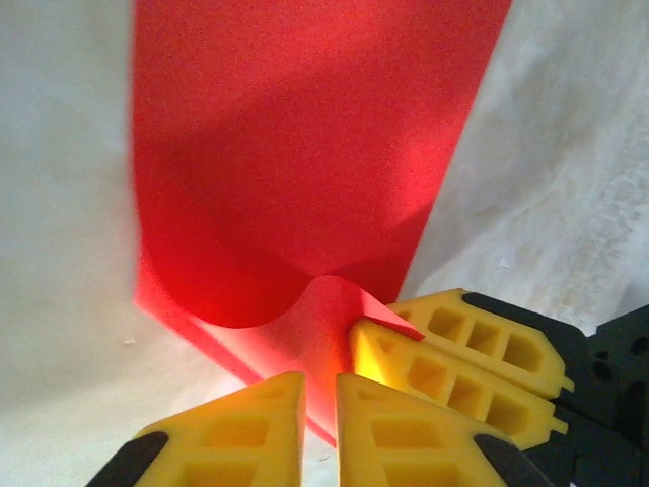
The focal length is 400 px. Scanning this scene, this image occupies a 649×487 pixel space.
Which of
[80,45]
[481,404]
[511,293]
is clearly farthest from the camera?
[511,293]

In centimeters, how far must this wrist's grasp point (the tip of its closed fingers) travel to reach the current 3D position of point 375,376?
3.5

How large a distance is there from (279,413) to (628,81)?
0.27 meters

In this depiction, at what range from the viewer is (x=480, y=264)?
0.20 metres

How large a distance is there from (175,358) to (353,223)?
0.06 metres

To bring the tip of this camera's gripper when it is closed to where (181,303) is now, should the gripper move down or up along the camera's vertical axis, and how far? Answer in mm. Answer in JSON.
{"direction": "up", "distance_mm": 21}

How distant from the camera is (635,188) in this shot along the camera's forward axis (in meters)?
0.34

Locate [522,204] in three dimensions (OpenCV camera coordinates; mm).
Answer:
(103, -21, 199)

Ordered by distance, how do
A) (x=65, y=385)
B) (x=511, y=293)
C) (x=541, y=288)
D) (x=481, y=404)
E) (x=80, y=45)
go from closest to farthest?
(x=80, y=45), (x=65, y=385), (x=481, y=404), (x=511, y=293), (x=541, y=288)

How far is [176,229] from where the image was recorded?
8.7 centimetres

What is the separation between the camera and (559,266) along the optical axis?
0.928ft

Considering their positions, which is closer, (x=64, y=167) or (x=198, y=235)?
(x=64, y=167)

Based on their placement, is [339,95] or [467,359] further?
[467,359]

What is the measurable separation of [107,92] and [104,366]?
0.06m

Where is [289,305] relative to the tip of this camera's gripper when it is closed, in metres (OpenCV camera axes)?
(-0.009, -0.017, 0.024)

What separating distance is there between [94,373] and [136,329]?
0.01 meters

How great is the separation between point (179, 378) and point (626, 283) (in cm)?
59.5

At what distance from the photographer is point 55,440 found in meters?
0.09

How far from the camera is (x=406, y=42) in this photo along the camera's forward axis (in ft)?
0.35

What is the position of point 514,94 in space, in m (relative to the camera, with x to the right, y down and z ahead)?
(0.077, -0.059, 0.154)

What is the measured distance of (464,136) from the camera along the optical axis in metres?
0.14

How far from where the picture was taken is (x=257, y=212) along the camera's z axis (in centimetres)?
9.8

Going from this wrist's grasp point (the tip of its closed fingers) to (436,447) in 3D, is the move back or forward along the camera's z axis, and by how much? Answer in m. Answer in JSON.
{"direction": "back", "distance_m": 0.031}

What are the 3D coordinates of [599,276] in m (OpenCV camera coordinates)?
(0.275, 0.029, 0.385)

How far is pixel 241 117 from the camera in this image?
86 millimetres

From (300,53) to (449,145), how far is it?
70 mm
